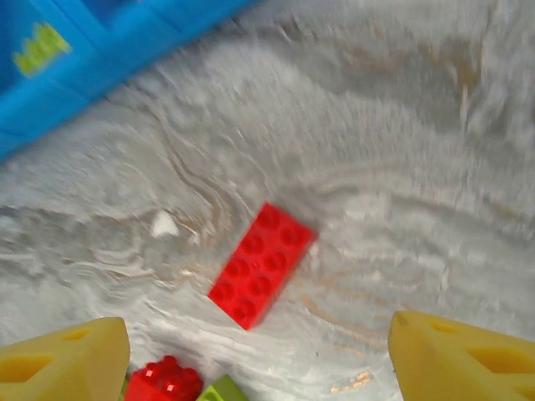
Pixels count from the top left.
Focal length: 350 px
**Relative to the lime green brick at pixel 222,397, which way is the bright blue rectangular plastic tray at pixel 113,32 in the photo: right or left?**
left

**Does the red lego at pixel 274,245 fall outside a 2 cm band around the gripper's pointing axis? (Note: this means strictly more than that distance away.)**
yes

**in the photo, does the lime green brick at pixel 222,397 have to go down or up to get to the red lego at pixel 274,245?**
up

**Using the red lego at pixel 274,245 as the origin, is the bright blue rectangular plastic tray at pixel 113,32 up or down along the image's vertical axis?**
up

